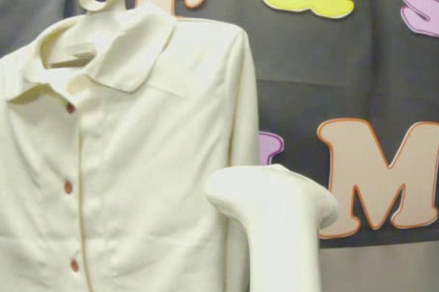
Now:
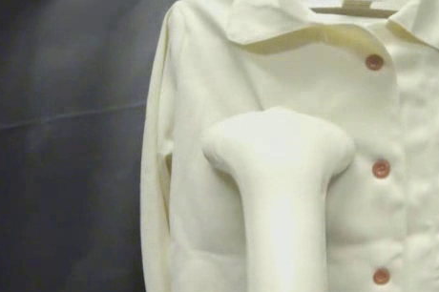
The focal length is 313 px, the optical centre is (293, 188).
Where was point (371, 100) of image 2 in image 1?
[67, 137]
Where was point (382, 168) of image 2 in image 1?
[68, 187]
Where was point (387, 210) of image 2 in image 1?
[72, 219]
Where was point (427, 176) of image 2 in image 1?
[97, 195]
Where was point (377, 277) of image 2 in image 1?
[71, 268]
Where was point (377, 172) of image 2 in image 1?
[66, 190]
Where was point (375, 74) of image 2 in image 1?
[71, 117]
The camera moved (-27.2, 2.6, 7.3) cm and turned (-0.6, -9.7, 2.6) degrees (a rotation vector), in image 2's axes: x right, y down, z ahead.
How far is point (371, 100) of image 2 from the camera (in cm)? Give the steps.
In image 1: (67, 137)
Lens distortion: too large to triangulate
Depth ≈ 24.4 cm
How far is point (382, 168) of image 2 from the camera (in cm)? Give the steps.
In image 1: (68, 187)
Lens distortion: too large to triangulate
Depth ≈ 24.9 cm
